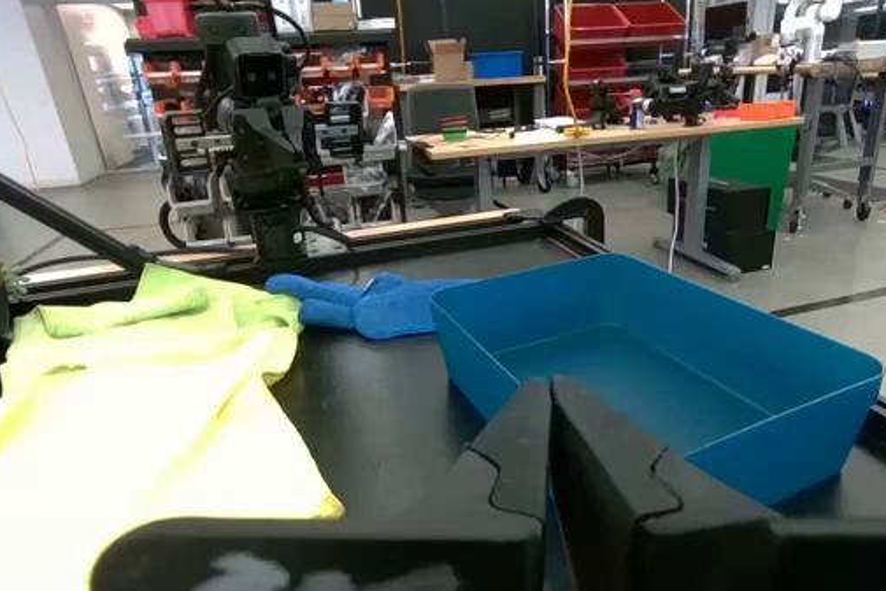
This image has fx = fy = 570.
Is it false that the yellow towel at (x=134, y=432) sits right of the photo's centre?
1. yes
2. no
1
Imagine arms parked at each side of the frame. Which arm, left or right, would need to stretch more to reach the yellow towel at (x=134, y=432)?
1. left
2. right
2
